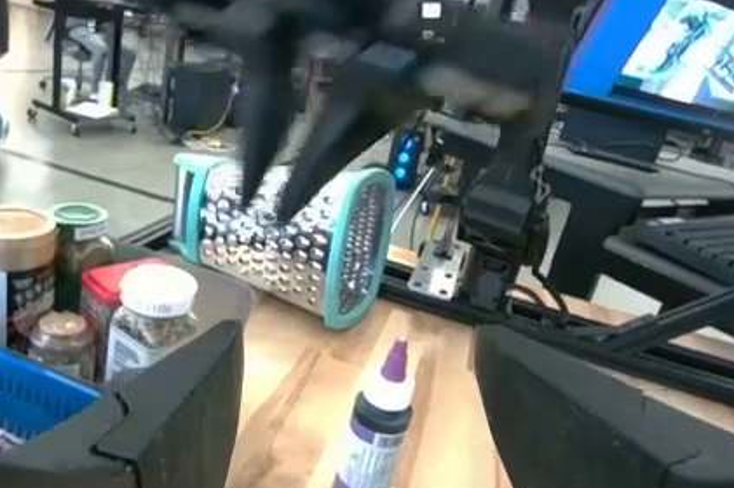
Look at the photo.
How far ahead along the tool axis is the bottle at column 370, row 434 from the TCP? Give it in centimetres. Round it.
about 17 cm
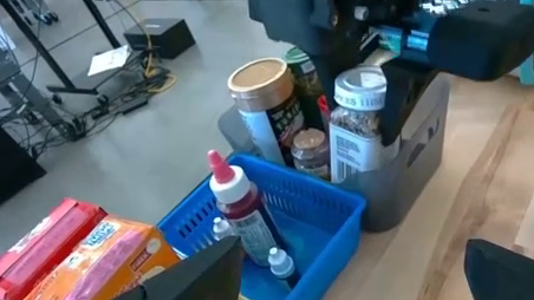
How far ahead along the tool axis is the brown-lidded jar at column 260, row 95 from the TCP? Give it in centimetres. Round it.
about 25 cm
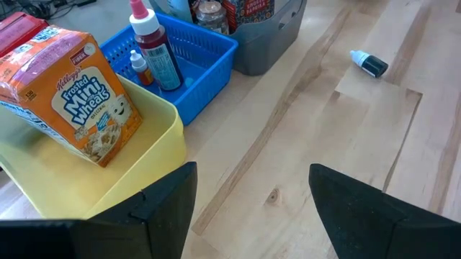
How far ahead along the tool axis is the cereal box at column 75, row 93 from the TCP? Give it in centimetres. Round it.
about 10 cm
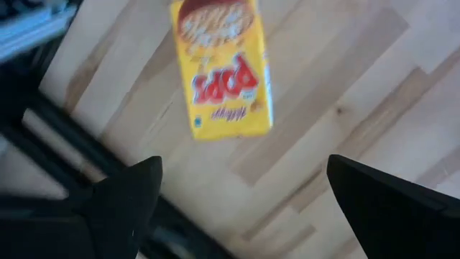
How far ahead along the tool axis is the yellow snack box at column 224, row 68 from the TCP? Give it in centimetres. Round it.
about 11 cm
